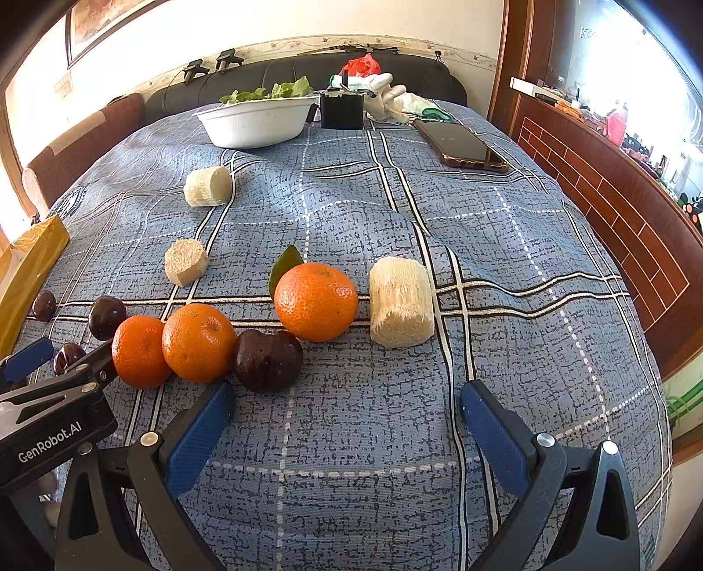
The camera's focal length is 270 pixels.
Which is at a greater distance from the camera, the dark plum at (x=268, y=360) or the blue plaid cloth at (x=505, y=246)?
The farther one is the blue plaid cloth.

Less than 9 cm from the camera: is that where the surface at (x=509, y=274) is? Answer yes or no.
no

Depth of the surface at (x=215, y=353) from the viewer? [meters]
I'd estimate 0.099 m.

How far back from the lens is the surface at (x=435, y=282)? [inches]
About 5.5 in from the camera.

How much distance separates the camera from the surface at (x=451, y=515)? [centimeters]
The depth is 7.1 cm.

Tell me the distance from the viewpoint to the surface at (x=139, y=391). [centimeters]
Around 10.5 cm.

